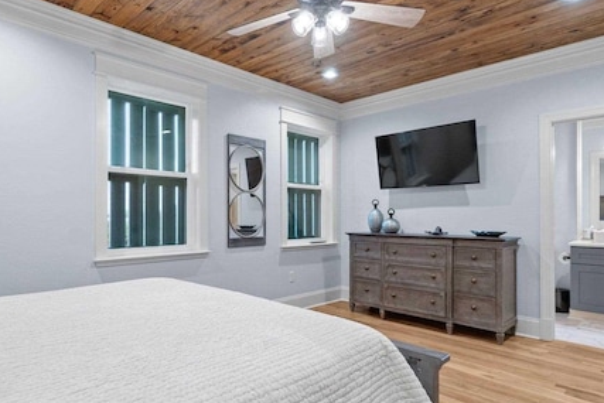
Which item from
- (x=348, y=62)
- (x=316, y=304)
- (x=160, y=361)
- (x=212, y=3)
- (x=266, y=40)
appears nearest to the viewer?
(x=160, y=361)

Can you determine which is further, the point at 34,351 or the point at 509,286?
the point at 509,286

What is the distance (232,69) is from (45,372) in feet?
10.8

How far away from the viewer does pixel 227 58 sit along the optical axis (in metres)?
3.55

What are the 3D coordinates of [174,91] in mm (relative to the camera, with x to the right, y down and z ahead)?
(-1118, -957, 3351)

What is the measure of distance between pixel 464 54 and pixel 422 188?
1411 millimetres

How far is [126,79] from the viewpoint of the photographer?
9.92 feet

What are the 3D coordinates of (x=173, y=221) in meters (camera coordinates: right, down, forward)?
(-1.17, 0.18, 3.45)

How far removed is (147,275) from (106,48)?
5.87 feet

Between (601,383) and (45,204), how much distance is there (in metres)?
3.89

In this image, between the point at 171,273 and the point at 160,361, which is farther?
the point at 171,273

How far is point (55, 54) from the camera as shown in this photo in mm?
2635

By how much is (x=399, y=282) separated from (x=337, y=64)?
2220 mm

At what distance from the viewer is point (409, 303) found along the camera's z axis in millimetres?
3986

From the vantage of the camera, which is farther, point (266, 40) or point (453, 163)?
point (453, 163)

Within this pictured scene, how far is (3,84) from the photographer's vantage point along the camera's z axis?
2379 millimetres

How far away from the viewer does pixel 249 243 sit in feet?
12.8

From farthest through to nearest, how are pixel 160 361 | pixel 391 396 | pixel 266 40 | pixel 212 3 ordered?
pixel 266 40, pixel 212 3, pixel 391 396, pixel 160 361

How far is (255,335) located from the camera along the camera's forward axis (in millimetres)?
1278

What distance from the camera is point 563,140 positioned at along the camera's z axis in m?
5.24

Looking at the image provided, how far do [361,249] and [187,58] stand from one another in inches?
103

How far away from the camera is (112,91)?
9.97ft

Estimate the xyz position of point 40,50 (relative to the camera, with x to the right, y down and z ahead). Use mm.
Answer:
(-1793, -1033, 2557)
